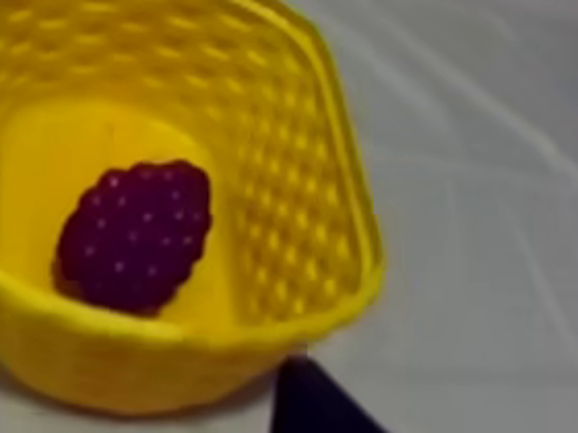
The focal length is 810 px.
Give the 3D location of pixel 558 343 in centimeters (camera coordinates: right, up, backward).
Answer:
(17.7, -8.1, -49.9)

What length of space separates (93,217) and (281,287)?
9.7 centimetres

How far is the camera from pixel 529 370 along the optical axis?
475mm

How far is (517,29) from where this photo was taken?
708 mm

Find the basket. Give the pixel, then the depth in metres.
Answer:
[327,170], 0.386 metres

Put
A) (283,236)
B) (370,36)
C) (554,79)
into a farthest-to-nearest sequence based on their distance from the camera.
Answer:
1. (554,79)
2. (370,36)
3. (283,236)

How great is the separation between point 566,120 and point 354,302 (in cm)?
41.4

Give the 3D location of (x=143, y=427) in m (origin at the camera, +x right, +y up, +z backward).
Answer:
(-0.066, -0.098, -0.359)

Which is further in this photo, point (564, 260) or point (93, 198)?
point (564, 260)

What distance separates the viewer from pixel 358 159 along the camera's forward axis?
36.6cm

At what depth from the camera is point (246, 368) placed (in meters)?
0.312

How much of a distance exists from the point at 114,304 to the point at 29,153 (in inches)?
4.22

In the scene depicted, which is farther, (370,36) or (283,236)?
(370,36)

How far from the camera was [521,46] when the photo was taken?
694 mm

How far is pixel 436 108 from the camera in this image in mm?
587

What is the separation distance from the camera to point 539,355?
48.7 centimetres

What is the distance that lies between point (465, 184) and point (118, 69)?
252 mm

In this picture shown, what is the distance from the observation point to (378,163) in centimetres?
52.5
